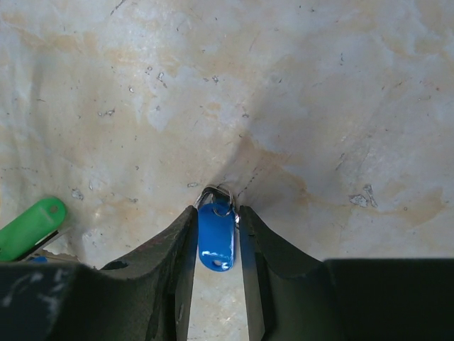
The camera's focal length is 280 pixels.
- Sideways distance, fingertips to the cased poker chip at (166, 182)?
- cased poker chip not visible
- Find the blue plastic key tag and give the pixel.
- (215, 238)
